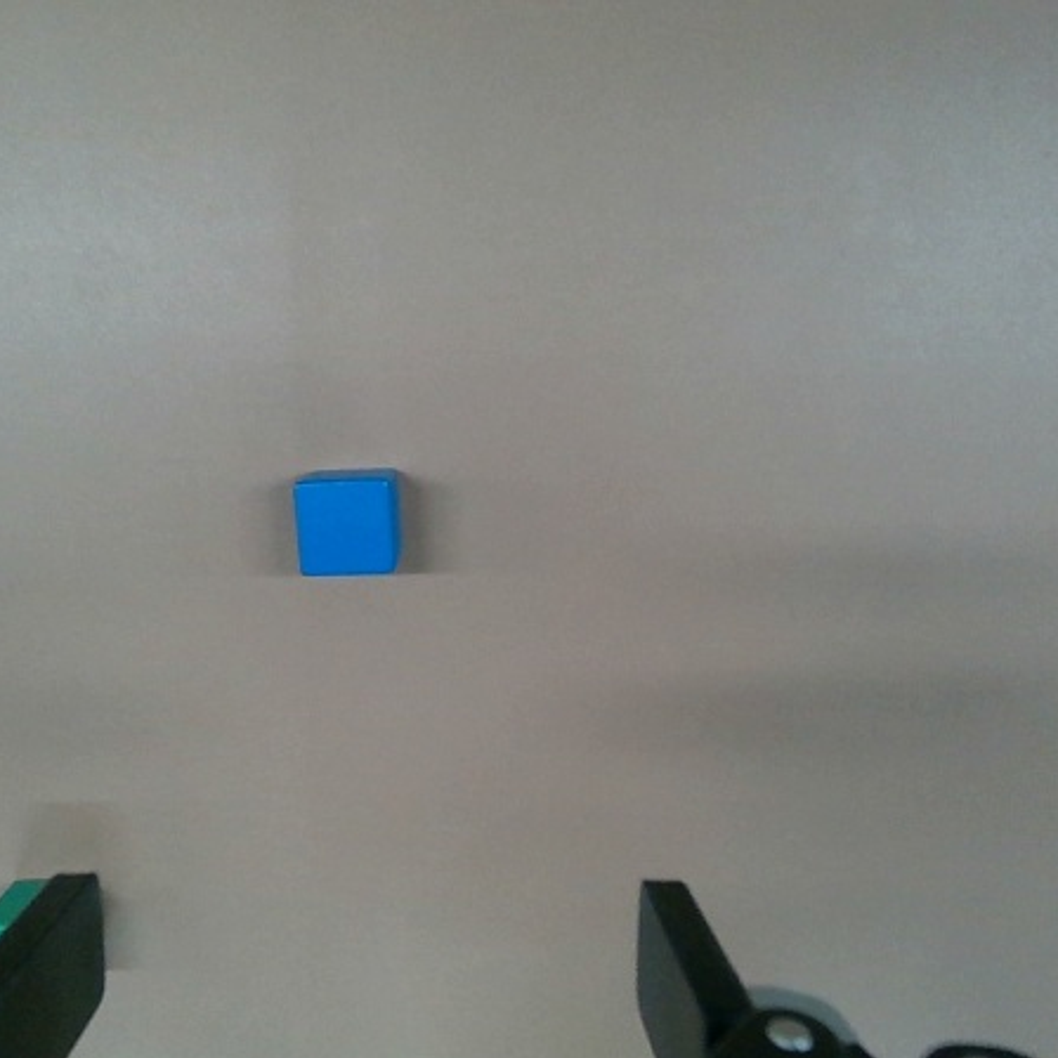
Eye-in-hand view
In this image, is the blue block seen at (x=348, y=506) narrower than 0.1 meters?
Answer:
Yes.
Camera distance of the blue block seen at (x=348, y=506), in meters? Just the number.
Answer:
0.470
